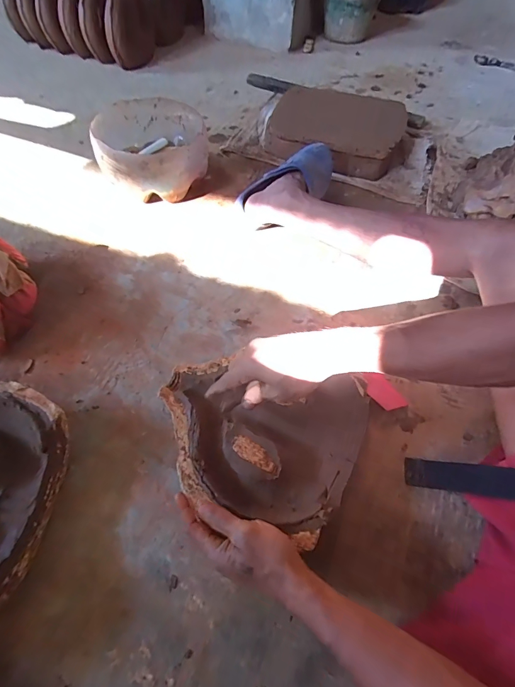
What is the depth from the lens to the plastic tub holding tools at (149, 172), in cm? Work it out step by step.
Edge pixels: (90, 142), (208, 142)
Actual span parallel to the image plane ≈ 26.8 cm
Span in pixels = 208 - 90 = 118 px
Focal length ≈ 350 px
Distance = focal length * actual span / span in pixels = 350 * 26.8 / 118 = 79.5 cm
